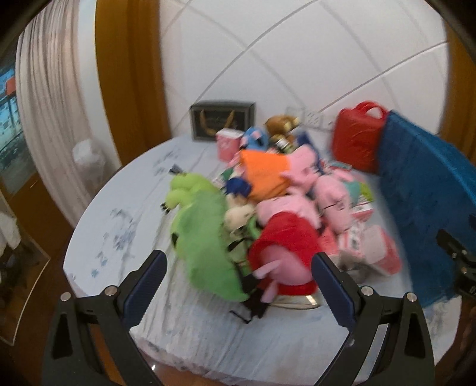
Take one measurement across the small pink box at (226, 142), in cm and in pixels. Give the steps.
Physical size ≈ 12.4 cm
Endpoints: (222, 161), (230, 128)
Size in pixels = √((230 − 222)² + (161 − 128)²) = 34 px
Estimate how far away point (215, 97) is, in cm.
77.2
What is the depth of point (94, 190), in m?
1.229
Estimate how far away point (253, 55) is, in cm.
59.5
